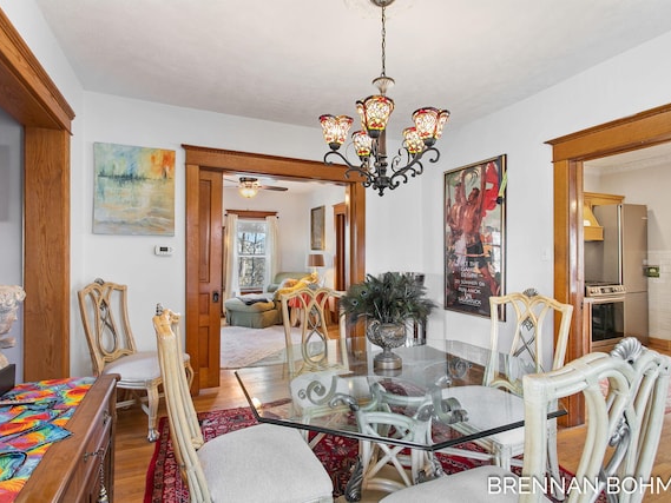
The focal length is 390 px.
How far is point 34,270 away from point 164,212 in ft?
3.58

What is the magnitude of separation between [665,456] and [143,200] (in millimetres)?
4259

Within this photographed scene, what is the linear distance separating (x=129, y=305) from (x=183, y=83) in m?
1.89

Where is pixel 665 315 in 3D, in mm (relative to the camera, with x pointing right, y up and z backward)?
(4549, -877, -5262)

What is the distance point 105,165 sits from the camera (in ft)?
10.5

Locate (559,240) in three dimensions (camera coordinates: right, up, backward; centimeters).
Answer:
(173, 8, -296)

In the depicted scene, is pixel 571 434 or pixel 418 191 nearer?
pixel 571 434

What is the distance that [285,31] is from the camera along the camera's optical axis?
2.28 meters

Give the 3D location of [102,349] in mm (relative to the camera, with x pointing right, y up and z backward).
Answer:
(-1784, -748, -2969)

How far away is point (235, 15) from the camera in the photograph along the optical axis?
213cm

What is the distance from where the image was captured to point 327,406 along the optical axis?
1.79 m

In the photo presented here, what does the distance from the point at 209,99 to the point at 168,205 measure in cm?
98

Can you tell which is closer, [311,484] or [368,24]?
[311,484]

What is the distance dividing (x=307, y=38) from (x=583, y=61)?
189 cm

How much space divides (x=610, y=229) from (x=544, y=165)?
304 centimetres

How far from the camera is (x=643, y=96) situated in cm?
243

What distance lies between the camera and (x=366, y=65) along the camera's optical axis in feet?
8.77

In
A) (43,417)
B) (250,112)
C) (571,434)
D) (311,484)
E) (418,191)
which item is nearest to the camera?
(43,417)

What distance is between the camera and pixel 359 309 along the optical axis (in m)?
2.17

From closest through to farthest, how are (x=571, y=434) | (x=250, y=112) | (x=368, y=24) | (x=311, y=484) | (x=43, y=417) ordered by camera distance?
(x=43, y=417)
(x=311, y=484)
(x=368, y=24)
(x=571, y=434)
(x=250, y=112)

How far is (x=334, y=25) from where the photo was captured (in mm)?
2219

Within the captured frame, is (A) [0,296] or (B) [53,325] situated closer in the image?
(A) [0,296]

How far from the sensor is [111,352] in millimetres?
3124
